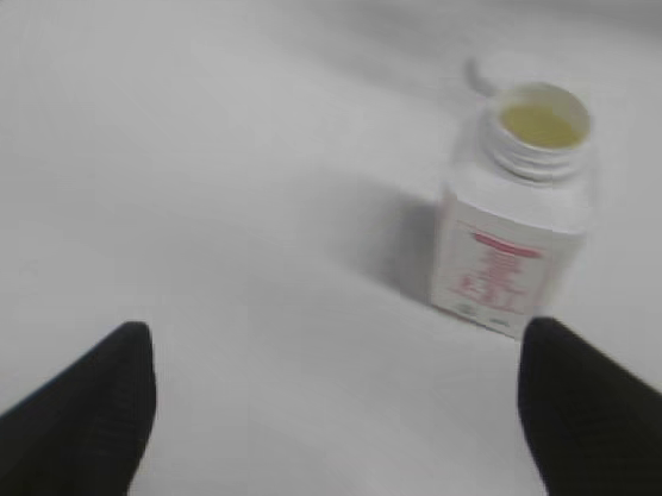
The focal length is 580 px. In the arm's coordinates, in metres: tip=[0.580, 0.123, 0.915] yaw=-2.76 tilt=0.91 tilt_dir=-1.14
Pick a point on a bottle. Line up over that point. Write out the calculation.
Bottle: pixel (516, 209)
Spot straight below the gripper: (352, 461)
Gap right in the image ≈ 0.065 m
Gap up in the image ≈ 0.078 m
Image right, in the arm's axes = (cos(yaw), sin(yaw)) = (cos(-2.76), sin(-2.76)) = (-0.928, -0.372)
Image up, in the arm's axes = (-sin(yaw), cos(yaw)) = (0.372, -0.928)
Move = gap right * image right + gap up * image up = 0.065 * (-0.928, -0.372) + 0.078 * (0.372, -0.928) = (-0.031, -0.097) m
Goal = tip + move = (0.580, 0.123) + (-0.031, -0.097) = (0.549, 0.026) m
Distance to move = sqrt((-0.031)^2 + (-0.097)^2) = 0.102 m
Lined up before the move (within 0.02 m)? 0.102 >= 0.02, so no
